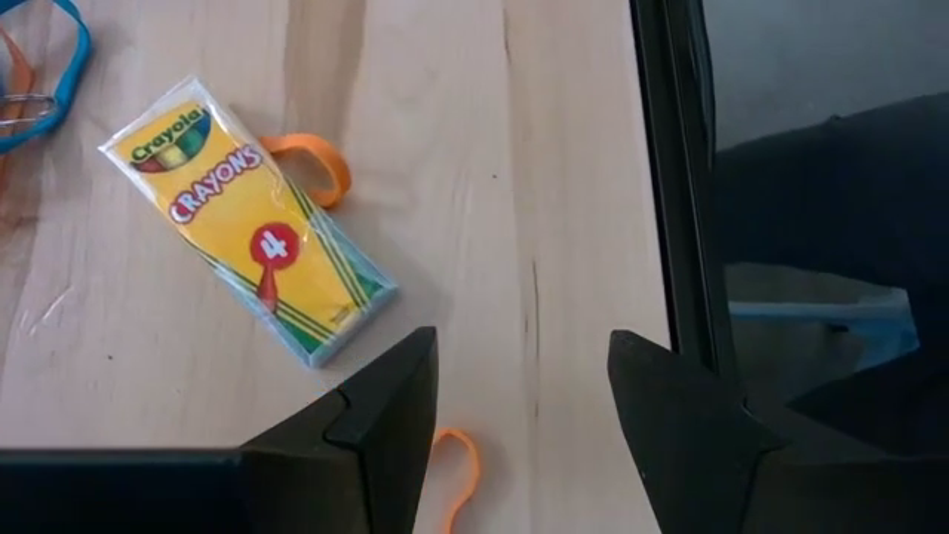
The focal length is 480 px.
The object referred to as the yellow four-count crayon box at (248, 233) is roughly 4 in long.
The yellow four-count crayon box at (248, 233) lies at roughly 6 in from the camera.
